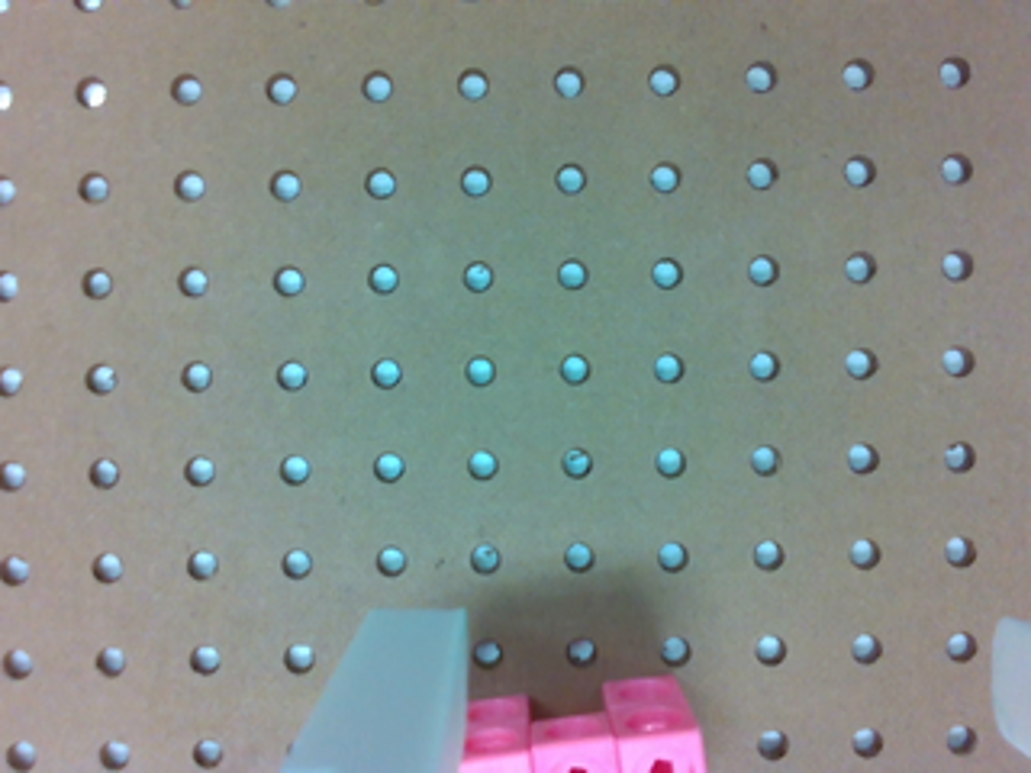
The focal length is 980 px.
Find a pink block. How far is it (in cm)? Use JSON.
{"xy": [587, 735], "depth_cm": 22.9}
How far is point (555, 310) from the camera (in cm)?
26.3
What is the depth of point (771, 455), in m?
0.27
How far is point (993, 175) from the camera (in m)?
0.26
